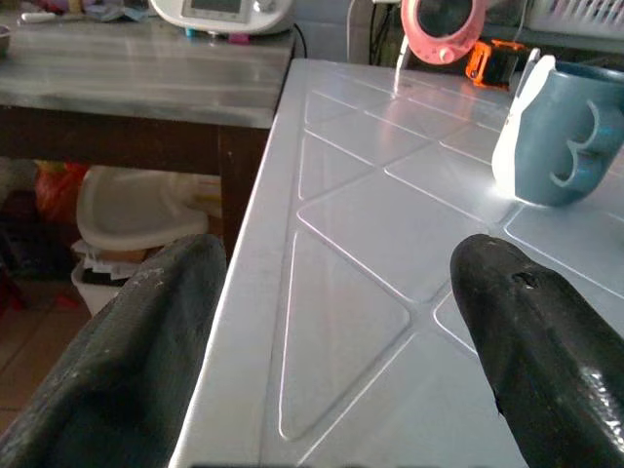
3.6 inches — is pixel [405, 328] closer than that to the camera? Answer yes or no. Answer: no
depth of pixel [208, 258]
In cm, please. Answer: ~9 centimeters
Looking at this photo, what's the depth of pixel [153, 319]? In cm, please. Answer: ~6 centimeters
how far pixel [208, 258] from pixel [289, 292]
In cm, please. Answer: ~10 centimeters
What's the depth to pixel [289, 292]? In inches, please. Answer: ~7 inches
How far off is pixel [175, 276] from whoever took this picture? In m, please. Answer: ~0.07 meters
